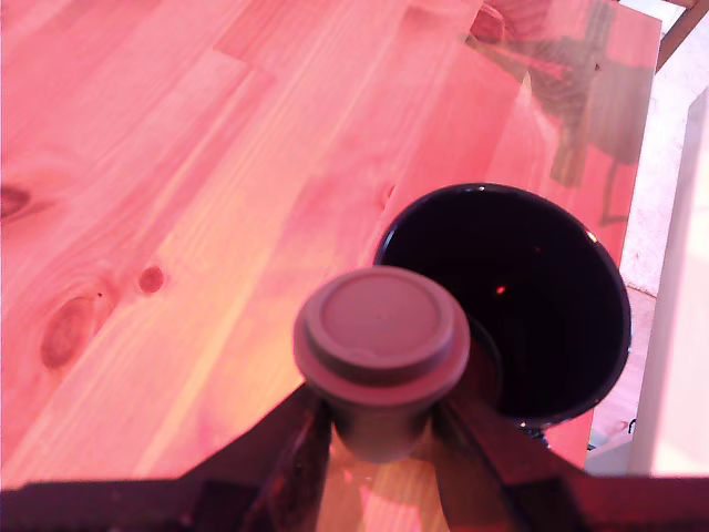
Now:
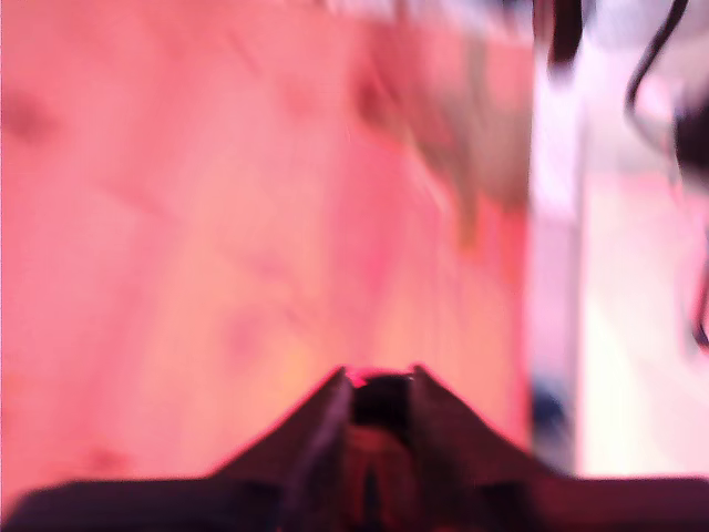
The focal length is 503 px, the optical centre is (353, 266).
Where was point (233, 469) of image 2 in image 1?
on the gripper
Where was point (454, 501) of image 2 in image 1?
on the gripper
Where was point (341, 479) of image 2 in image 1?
on the gripper
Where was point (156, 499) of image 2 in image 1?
on the gripper
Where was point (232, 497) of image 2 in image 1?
on the gripper
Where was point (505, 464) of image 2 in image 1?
on the gripper
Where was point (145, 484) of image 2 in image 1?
on the gripper
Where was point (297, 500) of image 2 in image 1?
on the gripper
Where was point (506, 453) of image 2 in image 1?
on the gripper
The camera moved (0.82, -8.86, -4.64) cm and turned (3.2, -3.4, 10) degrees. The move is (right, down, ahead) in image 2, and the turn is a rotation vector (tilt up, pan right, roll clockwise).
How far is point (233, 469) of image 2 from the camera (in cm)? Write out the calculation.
In image 1: it moves with the camera, so can't triangulate
Estimated depth ≈ 8.3 cm
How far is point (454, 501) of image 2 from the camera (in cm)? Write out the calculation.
In image 1: it moves with the camera, so can't triangulate
Estimated depth ≈ 7.5 cm
